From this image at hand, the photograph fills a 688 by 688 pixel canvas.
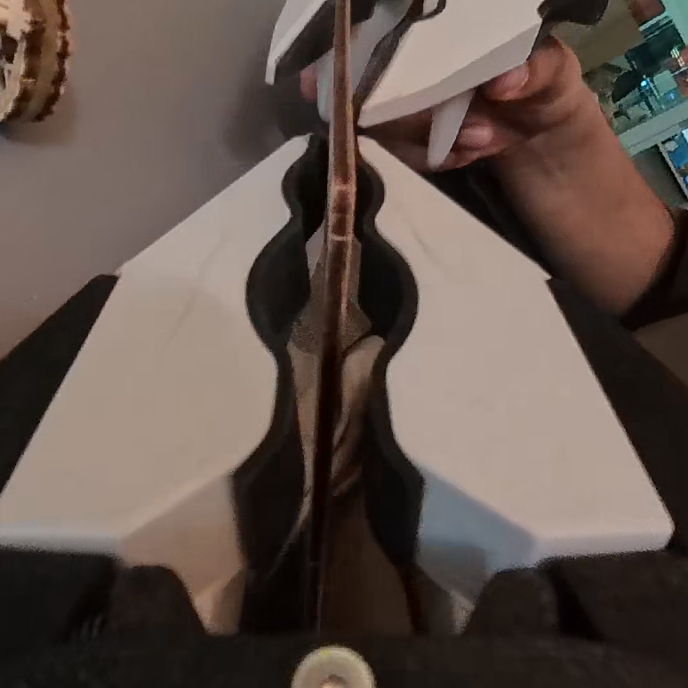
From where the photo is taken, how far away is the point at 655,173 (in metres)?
4.766

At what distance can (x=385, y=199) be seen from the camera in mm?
109

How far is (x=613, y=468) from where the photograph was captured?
0.074 meters

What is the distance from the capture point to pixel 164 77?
0.683 ft

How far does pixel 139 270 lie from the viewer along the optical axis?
9.5cm

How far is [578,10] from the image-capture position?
0.194 meters

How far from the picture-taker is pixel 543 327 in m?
0.088

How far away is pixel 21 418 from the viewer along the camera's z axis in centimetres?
7.8

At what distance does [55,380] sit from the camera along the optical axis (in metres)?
0.082
